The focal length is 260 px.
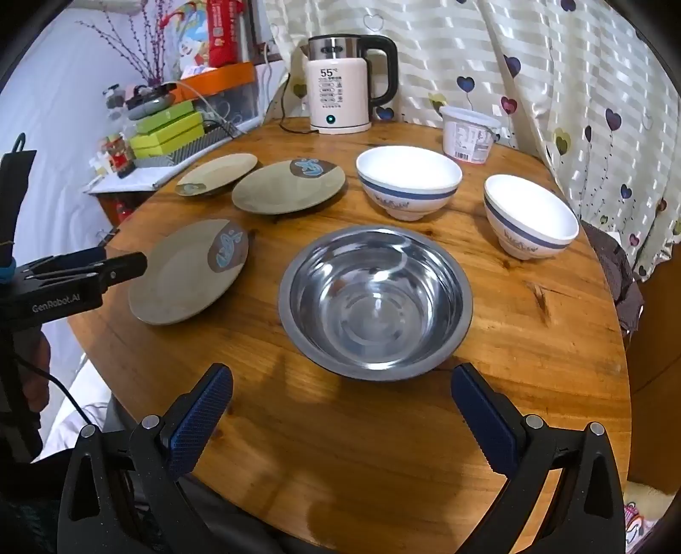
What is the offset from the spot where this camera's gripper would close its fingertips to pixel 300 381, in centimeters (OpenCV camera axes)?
(-2.8, 2.7, 4.1)

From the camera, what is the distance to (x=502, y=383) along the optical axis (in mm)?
155

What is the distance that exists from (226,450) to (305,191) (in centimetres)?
29.4

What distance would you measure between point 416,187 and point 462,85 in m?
0.553

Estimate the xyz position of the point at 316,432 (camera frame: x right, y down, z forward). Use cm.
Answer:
(-1.5, 9.0, 14.7)

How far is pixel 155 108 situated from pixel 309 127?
442mm

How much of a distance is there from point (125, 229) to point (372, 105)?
0.559 metres

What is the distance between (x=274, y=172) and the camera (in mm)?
350

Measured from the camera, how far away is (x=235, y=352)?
186 millimetres

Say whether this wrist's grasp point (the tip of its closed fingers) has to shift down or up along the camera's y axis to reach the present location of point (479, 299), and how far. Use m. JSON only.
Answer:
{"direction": "up", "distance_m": 0.027}

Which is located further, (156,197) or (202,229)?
(156,197)

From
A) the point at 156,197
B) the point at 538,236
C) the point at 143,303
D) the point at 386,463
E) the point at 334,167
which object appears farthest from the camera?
the point at 156,197

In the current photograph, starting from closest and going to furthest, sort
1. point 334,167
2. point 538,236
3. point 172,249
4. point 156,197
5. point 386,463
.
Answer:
point 386,463
point 538,236
point 172,249
point 334,167
point 156,197

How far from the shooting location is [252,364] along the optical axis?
0.180m

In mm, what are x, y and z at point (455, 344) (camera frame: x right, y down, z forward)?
(66, 32, 138)

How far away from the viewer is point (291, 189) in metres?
0.324

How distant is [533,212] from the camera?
0.746ft

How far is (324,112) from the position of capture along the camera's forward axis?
1.537 feet

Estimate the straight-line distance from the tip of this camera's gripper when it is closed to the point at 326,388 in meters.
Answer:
0.048

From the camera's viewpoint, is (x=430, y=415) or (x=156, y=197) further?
(x=156, y=197)

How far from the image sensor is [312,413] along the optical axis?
15.5cm

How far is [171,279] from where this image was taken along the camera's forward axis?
23.8 centimetres

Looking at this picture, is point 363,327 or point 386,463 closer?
point 386,463

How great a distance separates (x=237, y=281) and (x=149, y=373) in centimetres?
12.1

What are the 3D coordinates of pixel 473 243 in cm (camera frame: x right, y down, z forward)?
(14.2, -4.8, 25.0)

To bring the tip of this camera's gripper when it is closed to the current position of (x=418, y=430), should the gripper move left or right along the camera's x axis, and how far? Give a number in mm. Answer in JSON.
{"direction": "right", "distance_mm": 48}

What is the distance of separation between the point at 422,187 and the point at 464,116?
25.5 cm
